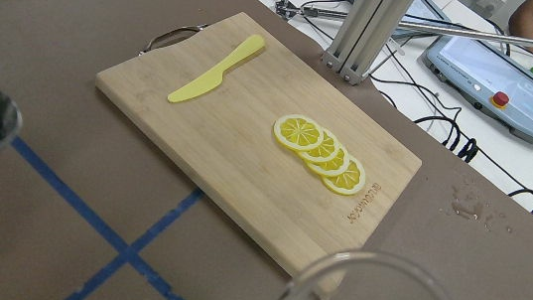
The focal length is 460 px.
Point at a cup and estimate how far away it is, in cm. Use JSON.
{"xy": [353, 291], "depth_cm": 29.7}
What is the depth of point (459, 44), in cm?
103.2
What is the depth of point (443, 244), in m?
0.539
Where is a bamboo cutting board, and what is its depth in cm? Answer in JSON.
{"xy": [216, 134], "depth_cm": 50.0}
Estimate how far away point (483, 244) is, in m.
0.563
